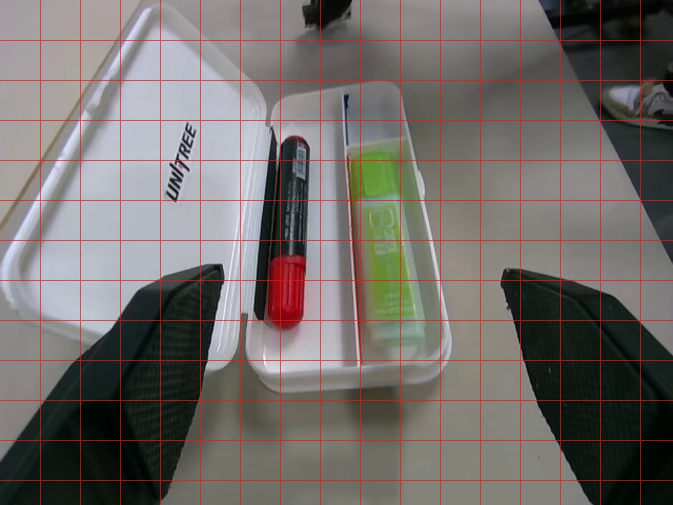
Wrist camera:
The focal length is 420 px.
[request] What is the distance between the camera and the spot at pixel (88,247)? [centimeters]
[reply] Roughly 13.2 centimeters from the viewpoint.
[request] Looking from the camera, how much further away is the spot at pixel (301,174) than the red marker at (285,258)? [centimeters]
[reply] Looks like 3.7 centimeters.
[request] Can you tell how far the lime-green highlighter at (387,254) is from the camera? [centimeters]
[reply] It's about 18.7 centimeters away.
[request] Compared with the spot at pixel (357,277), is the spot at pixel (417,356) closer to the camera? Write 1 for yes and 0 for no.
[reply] 1
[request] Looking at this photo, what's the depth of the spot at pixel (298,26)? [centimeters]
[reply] I'd estimate 37.0 centimeters.
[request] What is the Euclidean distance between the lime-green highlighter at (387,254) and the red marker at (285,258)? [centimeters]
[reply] About 4.7 centimeters, straight-line.
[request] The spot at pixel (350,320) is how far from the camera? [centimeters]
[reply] The camera is 18.3 centimeters from the spot at pixel (350,320).
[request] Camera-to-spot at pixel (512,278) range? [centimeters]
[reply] Estimated at 10.0 centimeters.
